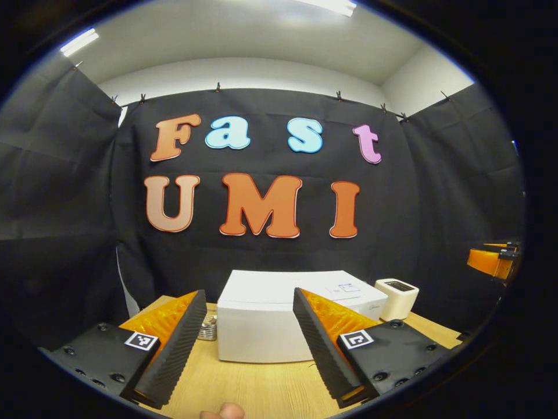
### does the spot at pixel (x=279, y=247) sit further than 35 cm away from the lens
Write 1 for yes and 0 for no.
1

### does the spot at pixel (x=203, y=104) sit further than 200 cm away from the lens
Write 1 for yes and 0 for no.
0

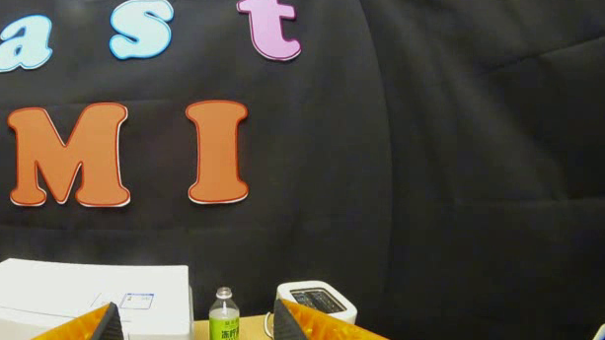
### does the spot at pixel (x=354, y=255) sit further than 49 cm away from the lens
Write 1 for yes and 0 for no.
1

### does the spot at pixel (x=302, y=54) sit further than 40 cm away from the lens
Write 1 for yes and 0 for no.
1

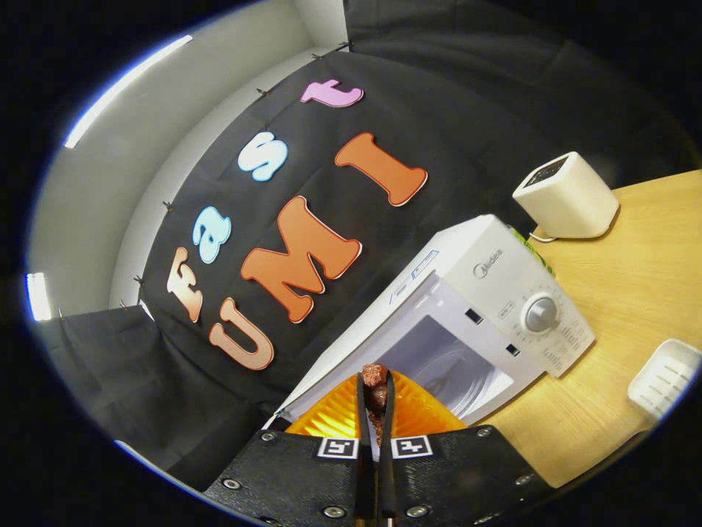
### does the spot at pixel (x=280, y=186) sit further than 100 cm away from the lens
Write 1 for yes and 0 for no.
0

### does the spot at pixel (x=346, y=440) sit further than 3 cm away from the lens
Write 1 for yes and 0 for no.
1

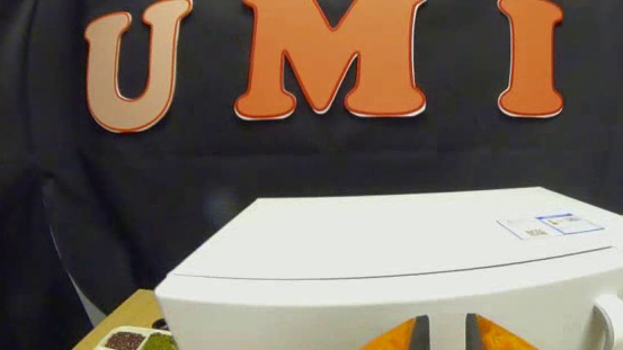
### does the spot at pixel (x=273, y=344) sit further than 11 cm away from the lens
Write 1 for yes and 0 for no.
1

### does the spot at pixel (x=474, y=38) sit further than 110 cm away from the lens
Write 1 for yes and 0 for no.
0

